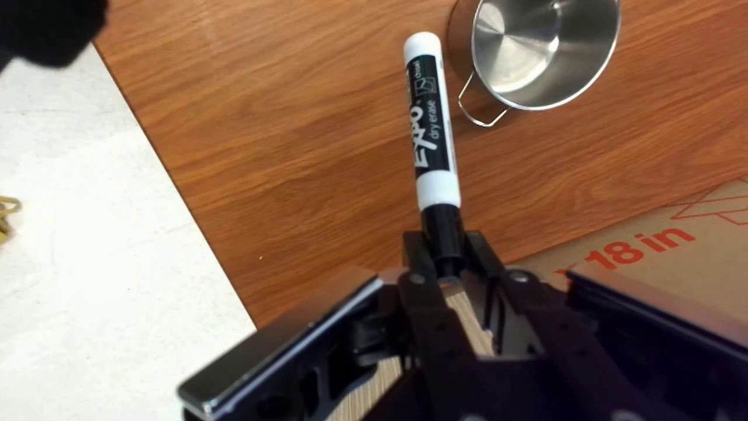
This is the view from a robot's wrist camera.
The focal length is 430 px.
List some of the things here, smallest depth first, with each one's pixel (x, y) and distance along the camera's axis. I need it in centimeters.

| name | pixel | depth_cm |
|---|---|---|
| brown cardboard box | [695, 247] | 32.6 |
| stainless steel cup | [530, 55] | 33.2 |

